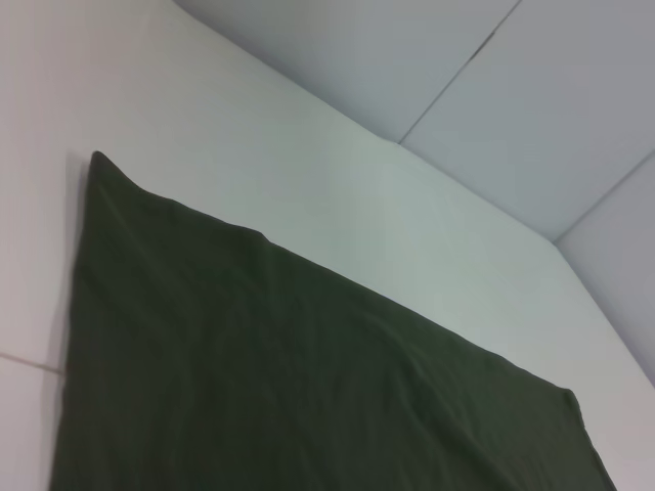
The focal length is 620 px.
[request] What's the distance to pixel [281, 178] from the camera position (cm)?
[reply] Estimated at 58.1 cm.
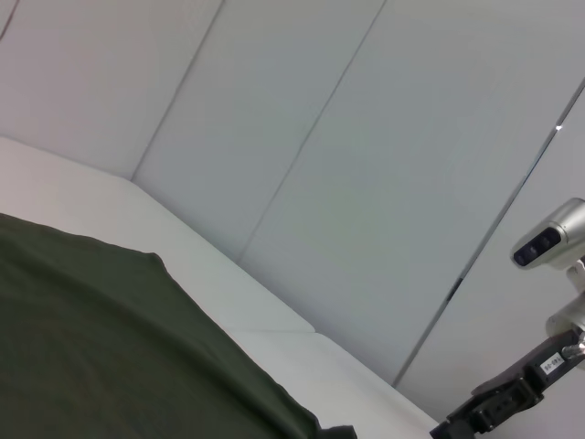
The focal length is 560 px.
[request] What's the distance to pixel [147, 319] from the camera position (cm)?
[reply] Estimated at 56.3 cm.
